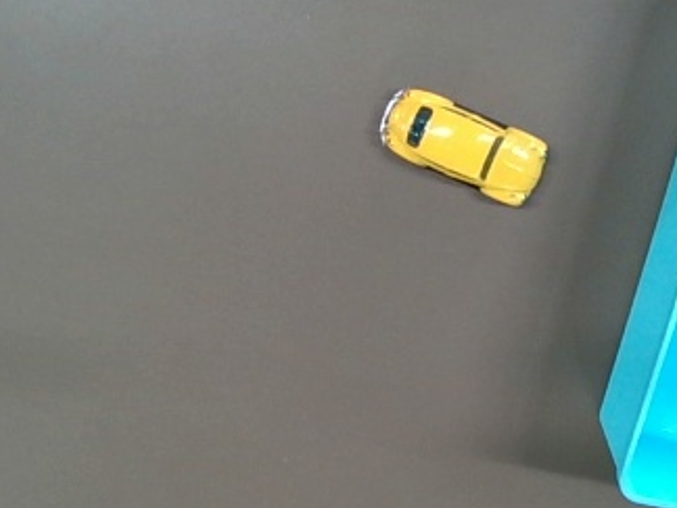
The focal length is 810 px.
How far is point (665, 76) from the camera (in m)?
0.532
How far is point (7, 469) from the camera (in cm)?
60.1
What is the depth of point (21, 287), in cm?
57.1
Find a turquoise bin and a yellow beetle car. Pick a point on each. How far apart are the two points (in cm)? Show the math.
Turquoise bin: pixel (659, 320), depth ≈ 43.8 cm
Yellow beetle car: pixel (464, 147), depth ≈ 51.5 cm
Gap across the image ≈ 14.6 cm
Depth gap = 51.5 - 43.8 = 7.7 cm
Straight-line distance = sqrt(gap across the image^2 + depth gap^2) = sqrt(14.6^2 + 7.7^2) = 16.5 cm
